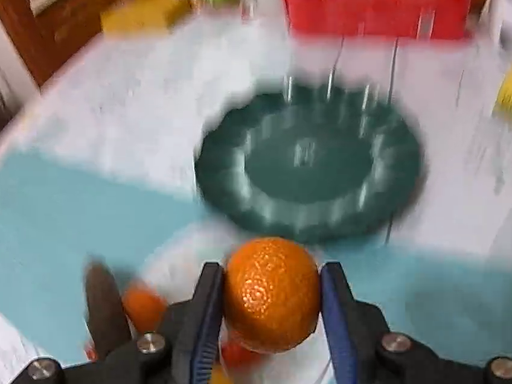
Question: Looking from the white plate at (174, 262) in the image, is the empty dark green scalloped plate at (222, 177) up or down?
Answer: up

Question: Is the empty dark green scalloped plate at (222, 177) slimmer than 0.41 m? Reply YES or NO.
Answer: YES

